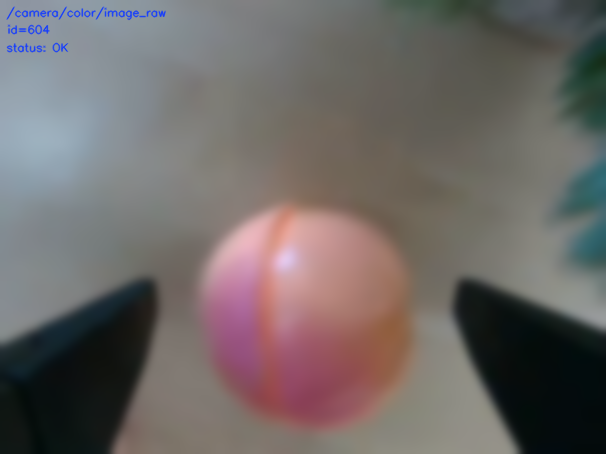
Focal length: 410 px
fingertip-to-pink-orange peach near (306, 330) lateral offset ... left: 4 millimetres
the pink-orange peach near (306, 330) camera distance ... 86 millimetres
